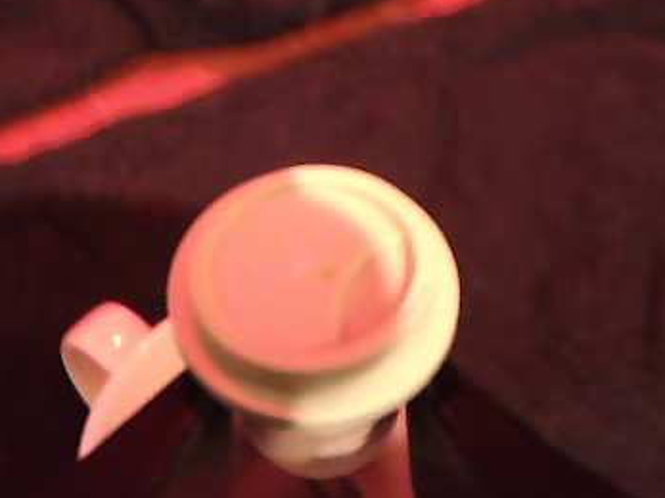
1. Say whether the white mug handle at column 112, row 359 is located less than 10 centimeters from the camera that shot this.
no
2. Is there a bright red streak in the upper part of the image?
Yes, a bright red streak crosses the upper left part of the image.
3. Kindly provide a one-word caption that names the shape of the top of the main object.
Round
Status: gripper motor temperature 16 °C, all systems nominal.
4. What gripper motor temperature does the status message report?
16 °C
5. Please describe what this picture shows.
The picture shows a pale, round-topped object with a curved piece projecting to its left, set against a dark reddish background with a bright red streak.
